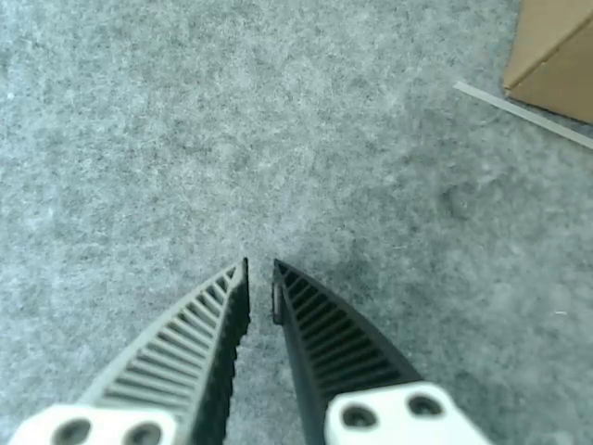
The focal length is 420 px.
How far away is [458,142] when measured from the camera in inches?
5.99

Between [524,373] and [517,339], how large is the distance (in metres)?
0.01

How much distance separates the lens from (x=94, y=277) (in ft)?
0.45

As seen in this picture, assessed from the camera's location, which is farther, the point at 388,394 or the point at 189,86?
the point at 189,86

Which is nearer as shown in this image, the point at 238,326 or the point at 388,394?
the point at 388,394

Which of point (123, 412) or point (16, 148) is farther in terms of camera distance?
point (16, 148)

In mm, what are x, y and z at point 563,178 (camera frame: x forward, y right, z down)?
(152, 97, -18)

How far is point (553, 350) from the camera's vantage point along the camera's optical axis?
14.1 cm

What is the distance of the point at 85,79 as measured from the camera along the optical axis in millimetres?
149

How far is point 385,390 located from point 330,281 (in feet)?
0.22

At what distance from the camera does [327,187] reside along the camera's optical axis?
0.15m

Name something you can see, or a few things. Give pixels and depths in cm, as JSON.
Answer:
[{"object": "thin white strip", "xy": [519, 111], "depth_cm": 15.6}]

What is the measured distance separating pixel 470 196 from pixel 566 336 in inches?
2.24

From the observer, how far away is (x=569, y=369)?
0.459 feet

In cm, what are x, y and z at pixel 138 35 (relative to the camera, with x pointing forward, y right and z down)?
(15.3, -5.8, -7.0)

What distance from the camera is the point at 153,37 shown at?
0.15 m

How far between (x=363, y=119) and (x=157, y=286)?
0.305 feet

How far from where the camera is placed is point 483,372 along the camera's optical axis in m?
0.14
